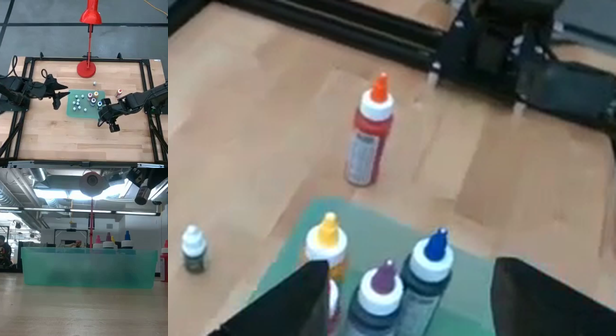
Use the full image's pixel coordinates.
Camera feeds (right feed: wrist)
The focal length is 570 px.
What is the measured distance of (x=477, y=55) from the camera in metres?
0.69

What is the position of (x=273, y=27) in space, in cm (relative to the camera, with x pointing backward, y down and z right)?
(-72.6, -18.1, -15.3)

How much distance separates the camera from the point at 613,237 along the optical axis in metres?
0.57

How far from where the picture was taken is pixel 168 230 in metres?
0.47

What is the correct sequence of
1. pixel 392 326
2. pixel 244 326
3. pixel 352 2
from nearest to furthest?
pixel 244 326 < pixel 392 326 < pixel 352 2

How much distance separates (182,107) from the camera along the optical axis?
589 mm

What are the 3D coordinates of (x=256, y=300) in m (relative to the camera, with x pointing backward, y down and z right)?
(-0.083, 0.020, -0.020)

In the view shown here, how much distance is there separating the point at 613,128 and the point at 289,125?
1.226 feet

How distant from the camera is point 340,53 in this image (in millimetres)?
710

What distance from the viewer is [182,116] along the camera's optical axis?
0.58 m

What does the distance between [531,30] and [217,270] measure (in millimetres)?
465

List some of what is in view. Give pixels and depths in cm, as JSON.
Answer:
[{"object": "orange-capped bottle", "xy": [370, 133], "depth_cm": 50.5}]

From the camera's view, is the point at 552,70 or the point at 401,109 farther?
the point at 401,109

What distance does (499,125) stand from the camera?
26.15 inches

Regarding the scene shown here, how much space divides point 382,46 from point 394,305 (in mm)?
429

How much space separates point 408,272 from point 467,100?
0.34 meters

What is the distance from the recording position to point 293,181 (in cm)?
54.2

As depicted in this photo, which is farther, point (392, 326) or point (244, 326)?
point (392, 326)
